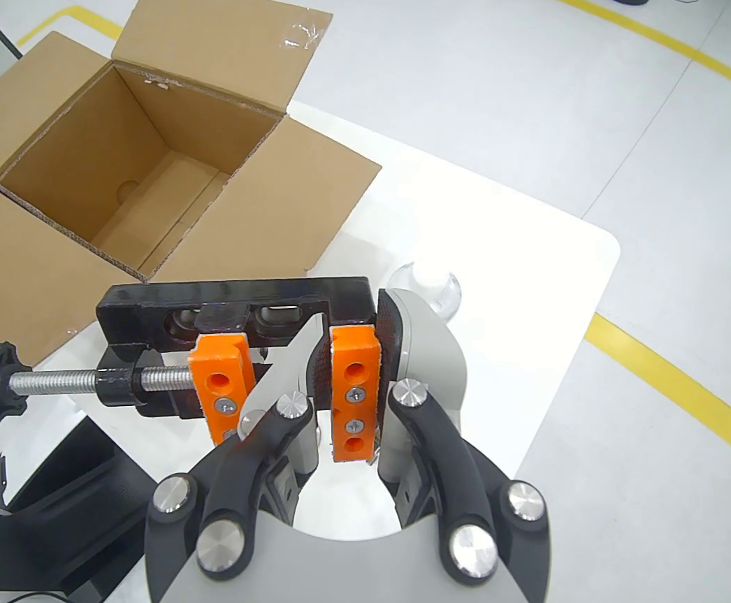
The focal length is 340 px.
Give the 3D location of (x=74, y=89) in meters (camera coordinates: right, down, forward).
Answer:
(-0.390, -0.283, 0.411)

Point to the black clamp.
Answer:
[237,300]

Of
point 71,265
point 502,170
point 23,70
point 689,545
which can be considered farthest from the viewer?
point 502,170

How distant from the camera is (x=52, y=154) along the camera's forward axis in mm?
410

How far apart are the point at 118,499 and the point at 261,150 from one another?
700mm

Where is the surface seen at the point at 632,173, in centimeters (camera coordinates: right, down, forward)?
(104.4, -48.9, 130.6)

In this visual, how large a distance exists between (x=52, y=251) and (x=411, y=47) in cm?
185.9

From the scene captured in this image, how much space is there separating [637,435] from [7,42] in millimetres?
1910

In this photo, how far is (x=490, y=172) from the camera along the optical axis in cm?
132.6

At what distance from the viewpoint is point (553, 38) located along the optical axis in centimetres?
161.7

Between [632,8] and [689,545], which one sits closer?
[689,545]

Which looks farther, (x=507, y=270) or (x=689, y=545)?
(x=689, y=545)

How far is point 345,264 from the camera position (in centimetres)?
47.4

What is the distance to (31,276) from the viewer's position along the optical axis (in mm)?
285

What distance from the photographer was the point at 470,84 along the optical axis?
151.6 cm

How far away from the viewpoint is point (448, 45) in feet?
5.329

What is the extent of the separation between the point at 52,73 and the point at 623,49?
2241mm

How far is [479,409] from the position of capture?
15.72 inches
